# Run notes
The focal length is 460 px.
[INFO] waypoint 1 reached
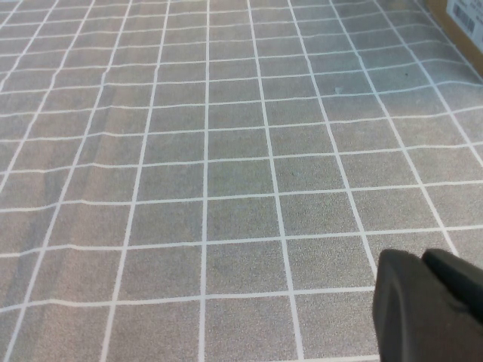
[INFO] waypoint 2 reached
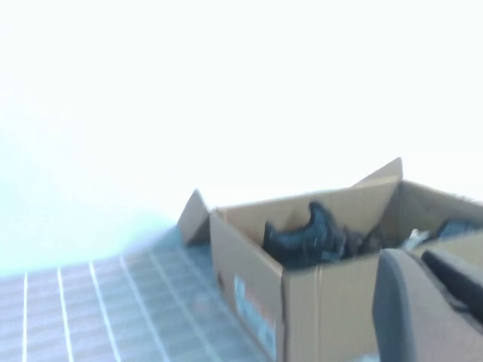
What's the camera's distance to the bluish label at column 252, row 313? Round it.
around 52 centimeters

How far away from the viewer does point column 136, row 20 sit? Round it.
around 64 centimeters

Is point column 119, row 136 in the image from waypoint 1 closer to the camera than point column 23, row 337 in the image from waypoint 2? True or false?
true

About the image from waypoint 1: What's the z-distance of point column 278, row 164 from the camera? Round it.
around 33 centimeters

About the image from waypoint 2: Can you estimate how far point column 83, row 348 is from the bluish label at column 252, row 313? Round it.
around 20 centimeters

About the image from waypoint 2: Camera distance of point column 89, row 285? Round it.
around 68 centimeters

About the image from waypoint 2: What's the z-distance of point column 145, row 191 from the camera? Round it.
around 73 centimeters

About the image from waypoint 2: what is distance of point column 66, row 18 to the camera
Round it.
around 60 centimeters

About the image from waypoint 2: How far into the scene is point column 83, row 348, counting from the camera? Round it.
around 54 centimeters

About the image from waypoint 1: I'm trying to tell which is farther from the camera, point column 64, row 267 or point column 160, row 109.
point column 160, row 109

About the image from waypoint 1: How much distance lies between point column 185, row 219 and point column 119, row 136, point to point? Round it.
around 11 centimeters

